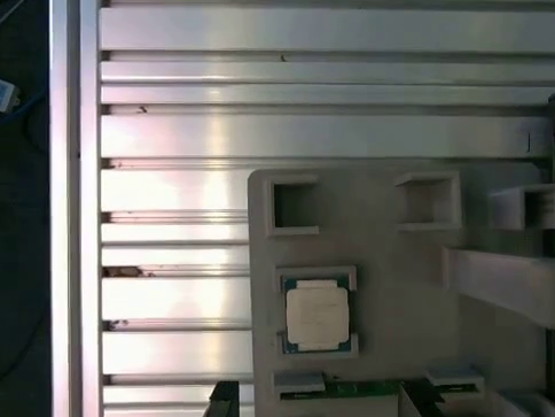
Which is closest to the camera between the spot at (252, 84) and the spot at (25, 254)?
the spot at (252, 84)
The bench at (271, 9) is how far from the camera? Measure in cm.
approx. 33.8 cm
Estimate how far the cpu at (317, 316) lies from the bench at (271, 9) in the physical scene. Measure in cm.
approx. 22.4 cm
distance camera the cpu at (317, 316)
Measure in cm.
approx. 31.1 cm
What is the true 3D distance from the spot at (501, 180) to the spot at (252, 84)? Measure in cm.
approx. 19.6 cm
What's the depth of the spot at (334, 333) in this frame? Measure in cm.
approx. 31.1 cm
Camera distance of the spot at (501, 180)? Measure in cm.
approx. 32.9 cm
